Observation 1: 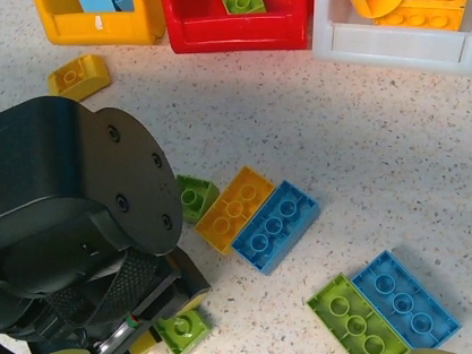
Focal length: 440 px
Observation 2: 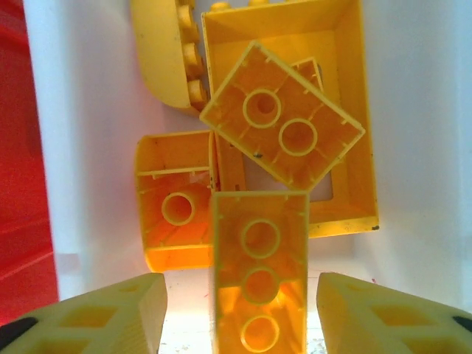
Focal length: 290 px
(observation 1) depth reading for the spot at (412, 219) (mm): 309
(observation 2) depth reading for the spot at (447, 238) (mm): 79
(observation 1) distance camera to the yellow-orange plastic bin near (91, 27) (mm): 427
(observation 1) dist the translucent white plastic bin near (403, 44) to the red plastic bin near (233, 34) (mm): 134
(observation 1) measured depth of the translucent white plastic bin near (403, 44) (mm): 317
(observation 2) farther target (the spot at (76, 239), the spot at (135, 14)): spot at (135, 14)
